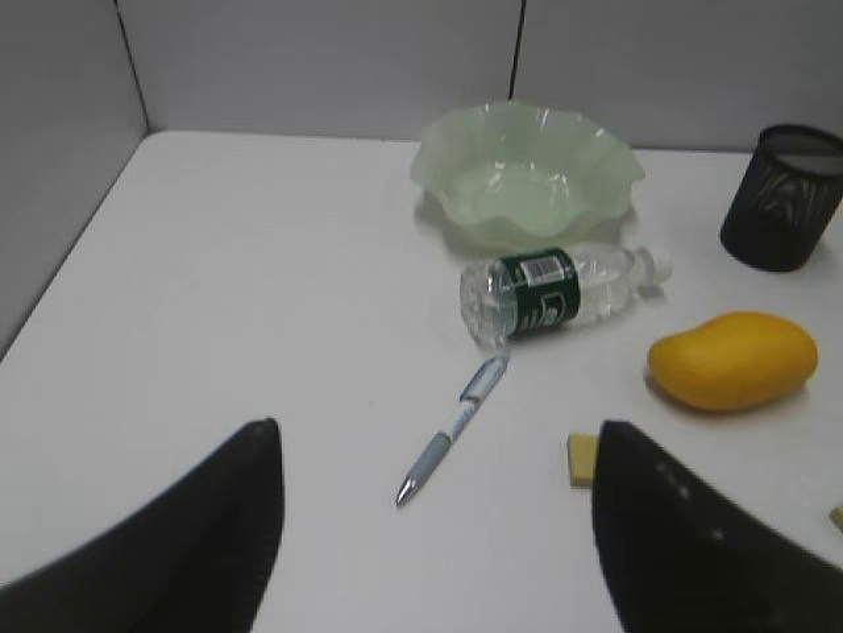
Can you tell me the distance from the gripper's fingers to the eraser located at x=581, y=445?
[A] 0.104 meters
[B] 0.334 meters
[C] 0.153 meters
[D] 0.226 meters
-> B
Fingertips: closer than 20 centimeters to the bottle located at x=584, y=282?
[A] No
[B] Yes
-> A
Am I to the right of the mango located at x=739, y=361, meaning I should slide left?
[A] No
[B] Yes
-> A
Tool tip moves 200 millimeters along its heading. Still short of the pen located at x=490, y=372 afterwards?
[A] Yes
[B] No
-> A
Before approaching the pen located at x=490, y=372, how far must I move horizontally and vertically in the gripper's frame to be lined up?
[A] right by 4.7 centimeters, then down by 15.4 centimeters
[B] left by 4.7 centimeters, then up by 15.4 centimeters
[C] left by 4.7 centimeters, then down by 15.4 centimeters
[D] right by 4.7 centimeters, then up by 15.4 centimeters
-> A
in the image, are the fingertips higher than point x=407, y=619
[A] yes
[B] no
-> A
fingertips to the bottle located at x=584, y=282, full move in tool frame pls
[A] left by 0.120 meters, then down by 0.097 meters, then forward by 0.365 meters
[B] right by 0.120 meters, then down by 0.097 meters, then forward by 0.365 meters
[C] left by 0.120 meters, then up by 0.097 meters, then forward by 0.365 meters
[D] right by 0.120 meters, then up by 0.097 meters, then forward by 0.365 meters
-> B
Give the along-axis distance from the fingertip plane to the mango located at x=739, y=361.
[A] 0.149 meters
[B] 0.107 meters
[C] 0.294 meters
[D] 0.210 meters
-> C
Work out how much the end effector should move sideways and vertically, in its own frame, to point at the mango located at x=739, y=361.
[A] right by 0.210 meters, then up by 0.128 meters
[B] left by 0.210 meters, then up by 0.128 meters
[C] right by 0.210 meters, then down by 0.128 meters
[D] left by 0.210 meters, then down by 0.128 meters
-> C
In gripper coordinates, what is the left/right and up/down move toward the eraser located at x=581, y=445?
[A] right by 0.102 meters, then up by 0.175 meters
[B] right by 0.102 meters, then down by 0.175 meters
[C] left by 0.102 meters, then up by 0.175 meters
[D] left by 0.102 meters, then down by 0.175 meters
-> B
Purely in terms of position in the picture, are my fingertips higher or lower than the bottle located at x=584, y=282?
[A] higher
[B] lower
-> B
